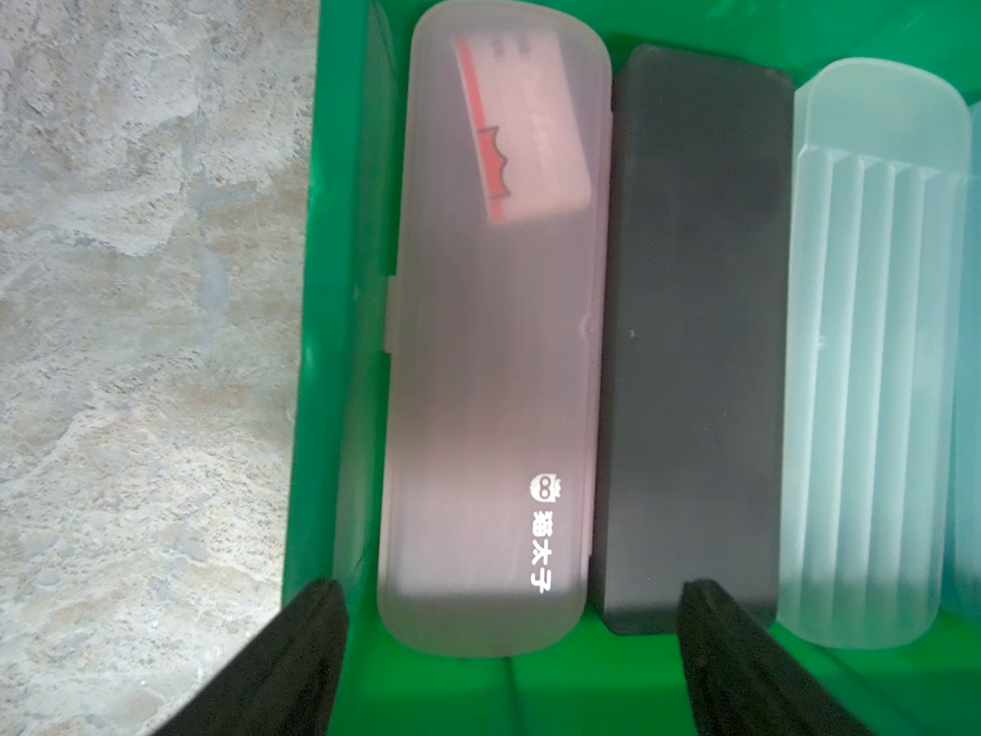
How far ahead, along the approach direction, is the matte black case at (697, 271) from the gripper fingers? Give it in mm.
About 88 mm

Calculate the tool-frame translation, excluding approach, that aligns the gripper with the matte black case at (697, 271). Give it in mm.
Right 66 mm and up 43 mm

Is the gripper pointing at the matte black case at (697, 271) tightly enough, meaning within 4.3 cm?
No

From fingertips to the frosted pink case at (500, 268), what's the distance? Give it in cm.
About 9.6 cm

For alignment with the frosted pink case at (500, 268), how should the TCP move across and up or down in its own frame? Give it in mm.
Left 5 mm and up 45 mm

